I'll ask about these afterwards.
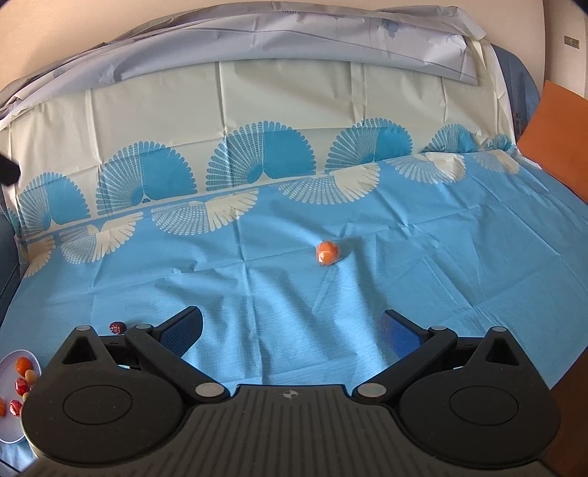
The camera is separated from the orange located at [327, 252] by 17.3 in.
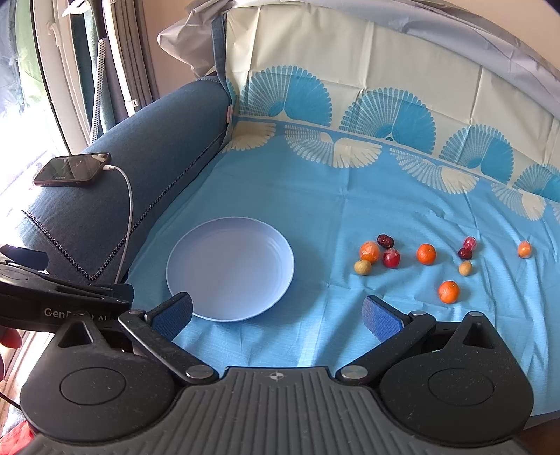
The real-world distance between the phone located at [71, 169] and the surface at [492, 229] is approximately 34.6 in.
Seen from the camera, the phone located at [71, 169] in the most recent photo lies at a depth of 13.3 in.
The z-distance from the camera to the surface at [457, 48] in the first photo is 22.0 in.
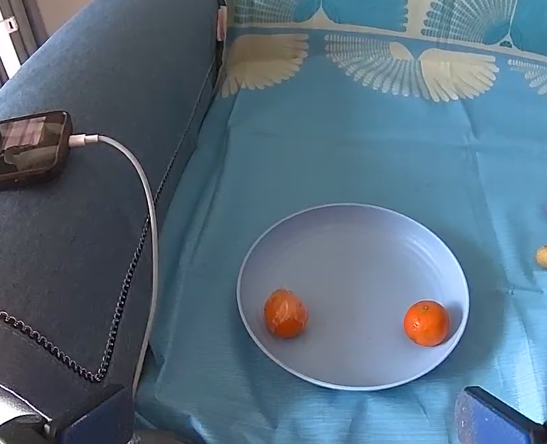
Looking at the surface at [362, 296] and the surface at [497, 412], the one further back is the surface at [362, 296].
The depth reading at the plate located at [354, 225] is 18.9 in.
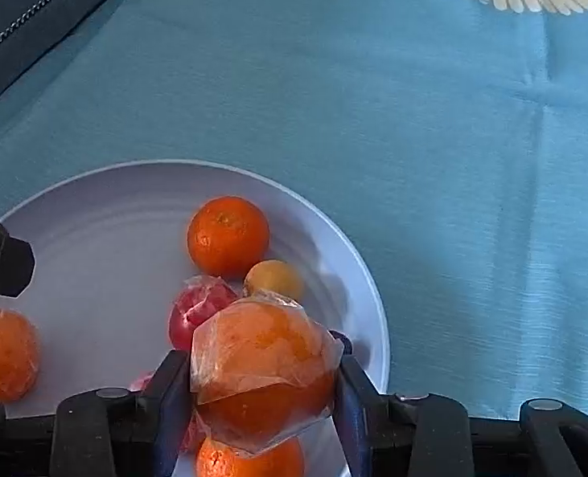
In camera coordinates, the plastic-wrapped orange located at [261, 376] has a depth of 4.9 in.
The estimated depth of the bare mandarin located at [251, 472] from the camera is 7.7 in.
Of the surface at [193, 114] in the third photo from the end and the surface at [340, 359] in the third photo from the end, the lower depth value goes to the surface at [340, 359] in the third photo from the end.
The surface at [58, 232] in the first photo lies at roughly 22.1 in from the camera.
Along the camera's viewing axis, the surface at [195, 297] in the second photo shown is 14.7 in out.
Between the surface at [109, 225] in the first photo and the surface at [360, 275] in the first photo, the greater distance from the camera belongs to the surface at [109, 225] in the first photo.
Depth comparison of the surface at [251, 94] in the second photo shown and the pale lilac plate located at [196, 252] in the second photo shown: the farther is the surface at [251, 94] in the second photo shown.
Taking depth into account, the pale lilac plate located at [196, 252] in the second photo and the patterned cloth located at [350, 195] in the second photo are 13.1 in apart.
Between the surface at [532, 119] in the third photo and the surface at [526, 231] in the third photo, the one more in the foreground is the surface at [526, 231] in the third photo.
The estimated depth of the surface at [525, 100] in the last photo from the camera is 14.2 in.
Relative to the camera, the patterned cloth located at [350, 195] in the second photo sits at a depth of 21.3 in.
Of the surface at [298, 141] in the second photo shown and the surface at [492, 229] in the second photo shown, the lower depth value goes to the surface at [492, 229] in the second photo shown.
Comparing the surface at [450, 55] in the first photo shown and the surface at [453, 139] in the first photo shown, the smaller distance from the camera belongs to the surface at [450, 55] in the first photo shown.
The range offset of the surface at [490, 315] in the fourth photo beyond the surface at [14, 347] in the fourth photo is 1.6 in.
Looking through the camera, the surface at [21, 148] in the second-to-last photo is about 13.6 in away.
